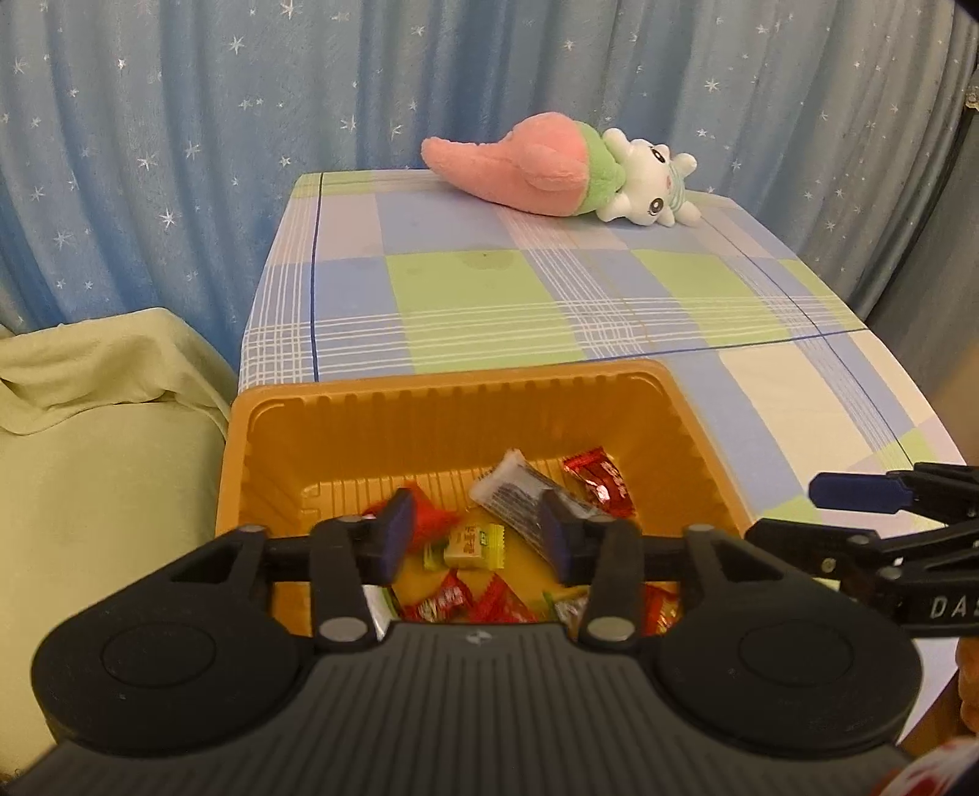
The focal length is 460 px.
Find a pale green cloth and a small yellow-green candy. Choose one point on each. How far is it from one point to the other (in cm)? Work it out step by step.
Pale green cloth: pixel (92, 398), depth ≈ 63.9 cm
Small yellow-green candy: pixel (468, 545), depth ≈ 24.6 cm
Difference across the image ≈ 73.2 cm
Depth difference = 63.9 - 24.6 = 39.3 cm
Distance = sqrt(difference across the image^2 + depth difference^2) = sqrt(73.2^2 + 39.3^2) = 83.1 cm
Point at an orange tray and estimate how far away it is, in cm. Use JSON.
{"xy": [465, 392], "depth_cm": 26.1}
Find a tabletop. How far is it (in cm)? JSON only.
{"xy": [490, 306], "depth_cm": 41.5}
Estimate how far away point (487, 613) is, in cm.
20.5
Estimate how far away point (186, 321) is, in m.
0.755
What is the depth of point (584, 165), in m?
0.475
